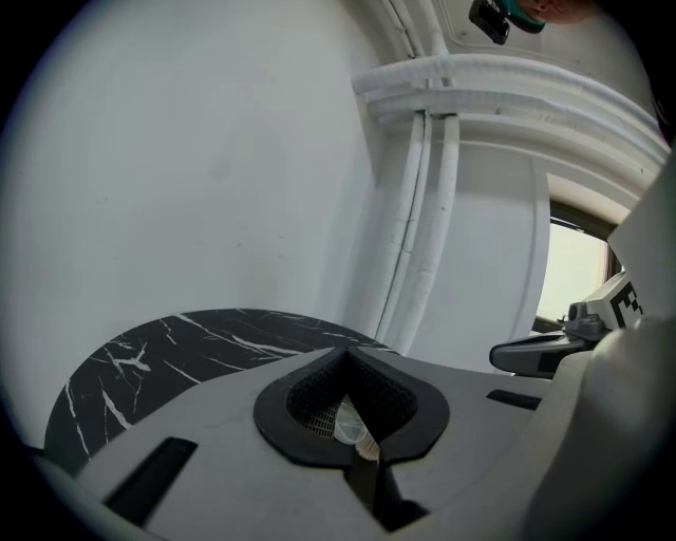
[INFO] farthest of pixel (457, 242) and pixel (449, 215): Pixel (457, 242).
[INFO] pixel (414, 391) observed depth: 0.056 metres.
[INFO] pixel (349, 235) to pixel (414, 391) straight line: 0.914 metres.
